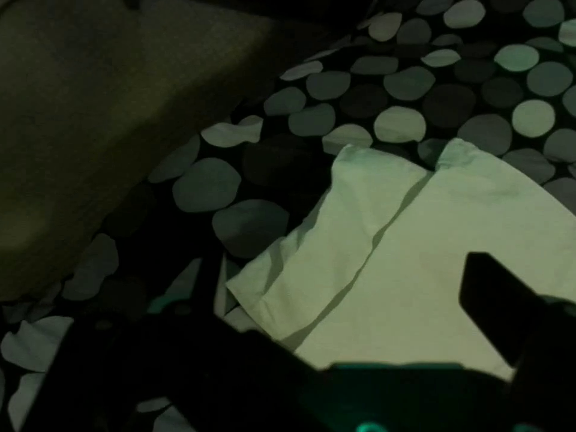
What's the distance to the surface at [63, 163] from the camera position? Reply in plain English.
Answer:
Somewhere near 39.4 in.
what depth is the sheet seen at [412, 264] at
Reply in plain English.
Answer:
Somewhere near 16.4 in.
